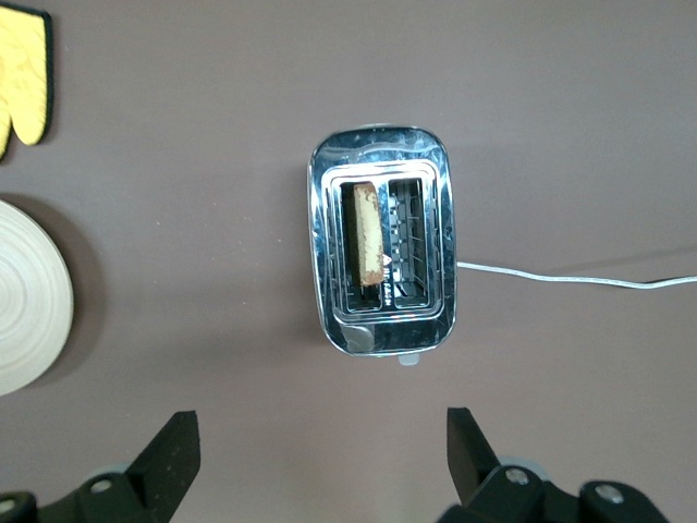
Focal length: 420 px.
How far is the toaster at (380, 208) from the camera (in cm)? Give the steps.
True size ≈ 24.9 cm
Edges: (376, 125), (389, 356)
Apparent size = √((389 − 376)² + (356 − 125)²) = 231 px
Depth = focal length × true size / apparent size = 420 × 24.9 / 231 = 45.3 cm
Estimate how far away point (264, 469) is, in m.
0.674
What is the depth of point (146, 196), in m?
0.621
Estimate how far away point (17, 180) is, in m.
0.617
